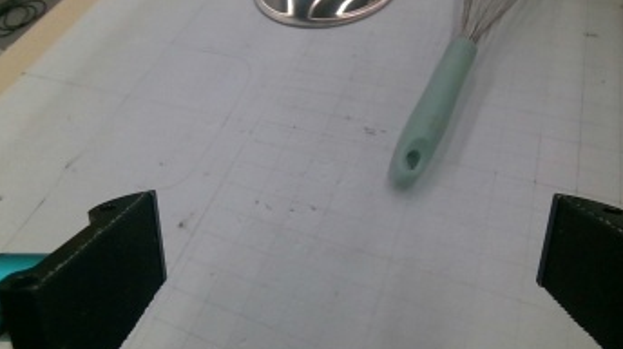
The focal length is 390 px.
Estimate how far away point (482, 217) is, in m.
0.24
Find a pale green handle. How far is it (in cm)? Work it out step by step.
Location: (422, 132)
Endpoints: (417, 105), (448, 120)
Apparent size = sqrt((448 - 417)^2 + (120 - 105)^2) = 34 px
Physical size: about 2.3 cm
Depth = focal length * physical size / apparent size = 390 * 2.3 / 34 = 26.4 cm
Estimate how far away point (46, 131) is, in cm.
33.1
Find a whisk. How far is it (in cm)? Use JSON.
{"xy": [482, 13], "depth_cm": 34.4}
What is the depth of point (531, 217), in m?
0.24
